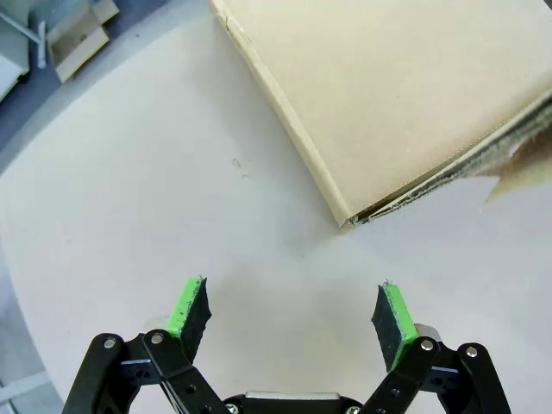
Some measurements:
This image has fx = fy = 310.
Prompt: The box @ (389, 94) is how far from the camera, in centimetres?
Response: 23.9 cm

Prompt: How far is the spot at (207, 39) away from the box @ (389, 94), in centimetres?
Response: 17.9 cm

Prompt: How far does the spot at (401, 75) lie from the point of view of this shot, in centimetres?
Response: 23.9 cm

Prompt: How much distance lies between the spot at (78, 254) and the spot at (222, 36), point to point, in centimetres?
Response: 25.7 cm

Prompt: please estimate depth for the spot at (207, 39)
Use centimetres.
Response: 26.9 cm

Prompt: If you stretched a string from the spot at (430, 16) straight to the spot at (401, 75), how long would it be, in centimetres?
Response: 8.8 cm

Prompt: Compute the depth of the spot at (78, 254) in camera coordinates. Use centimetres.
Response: 26.6 cm

